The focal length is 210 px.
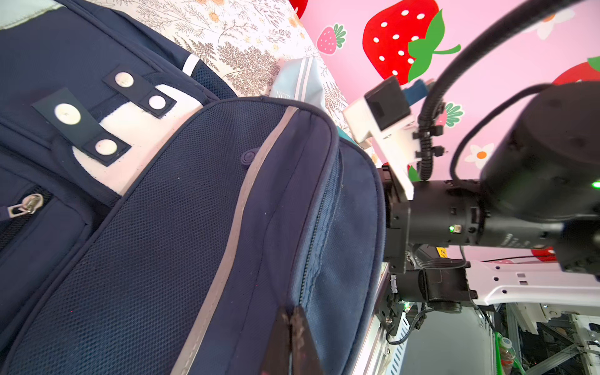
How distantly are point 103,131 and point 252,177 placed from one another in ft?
0.465

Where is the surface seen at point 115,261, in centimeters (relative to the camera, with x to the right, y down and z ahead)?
(-12.7, 4.4, 15.1)

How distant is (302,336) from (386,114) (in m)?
0.151

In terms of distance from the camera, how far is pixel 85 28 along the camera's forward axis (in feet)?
0.697

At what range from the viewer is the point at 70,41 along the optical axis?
7.93 inches

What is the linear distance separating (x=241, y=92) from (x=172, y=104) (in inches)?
7.41

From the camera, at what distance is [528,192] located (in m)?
0.129

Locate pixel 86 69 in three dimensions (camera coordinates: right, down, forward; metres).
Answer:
(-0.197, -0.115, 0.201)

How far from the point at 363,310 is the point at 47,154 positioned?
255 mm

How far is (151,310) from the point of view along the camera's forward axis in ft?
0.467

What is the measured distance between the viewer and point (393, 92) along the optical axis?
15.4 centimetres

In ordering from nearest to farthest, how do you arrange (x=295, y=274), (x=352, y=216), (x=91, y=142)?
(x=295, y=274)
(x=352, y=216)
(x=91, y=142)

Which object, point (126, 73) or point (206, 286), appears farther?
point (126, 73)

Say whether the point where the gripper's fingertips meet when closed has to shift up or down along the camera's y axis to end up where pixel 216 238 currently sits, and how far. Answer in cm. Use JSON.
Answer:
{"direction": "up", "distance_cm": 2.0}

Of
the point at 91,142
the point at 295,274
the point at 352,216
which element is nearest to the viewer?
the point at 295,274

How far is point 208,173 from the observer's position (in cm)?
18.7

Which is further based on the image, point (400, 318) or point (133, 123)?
point (400, 318)

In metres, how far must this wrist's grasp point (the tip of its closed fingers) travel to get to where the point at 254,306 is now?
0.037

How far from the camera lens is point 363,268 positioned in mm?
120

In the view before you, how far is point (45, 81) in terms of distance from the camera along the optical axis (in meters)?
0.183

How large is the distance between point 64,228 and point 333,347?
20.2 centimetres

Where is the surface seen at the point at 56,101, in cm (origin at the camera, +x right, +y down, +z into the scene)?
(-19.1, -7.3, 17.0)

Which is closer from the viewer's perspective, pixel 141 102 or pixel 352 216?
pixel 352 216

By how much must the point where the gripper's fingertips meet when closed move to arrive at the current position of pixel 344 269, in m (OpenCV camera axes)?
(0.031, -0.012, 0.026)

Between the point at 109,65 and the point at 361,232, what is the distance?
0.283 meters

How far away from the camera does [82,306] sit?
0.448ft

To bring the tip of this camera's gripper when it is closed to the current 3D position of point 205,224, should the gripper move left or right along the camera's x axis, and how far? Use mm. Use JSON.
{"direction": "left", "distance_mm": 68}
